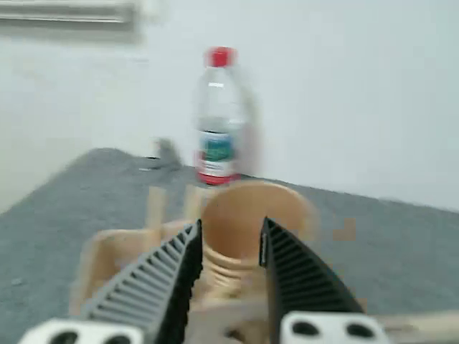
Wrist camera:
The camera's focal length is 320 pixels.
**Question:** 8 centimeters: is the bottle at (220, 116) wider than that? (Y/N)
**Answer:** N

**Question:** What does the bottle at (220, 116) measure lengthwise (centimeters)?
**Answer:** 18.9 centimeters

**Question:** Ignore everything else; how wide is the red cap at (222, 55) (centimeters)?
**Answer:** 3.0 centimeters

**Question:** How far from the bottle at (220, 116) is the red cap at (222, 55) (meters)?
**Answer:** 0.076 meters

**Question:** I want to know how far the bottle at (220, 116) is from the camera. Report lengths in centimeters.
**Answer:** 42.9 centimeters

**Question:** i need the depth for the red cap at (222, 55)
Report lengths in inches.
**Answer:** 15.5 inches

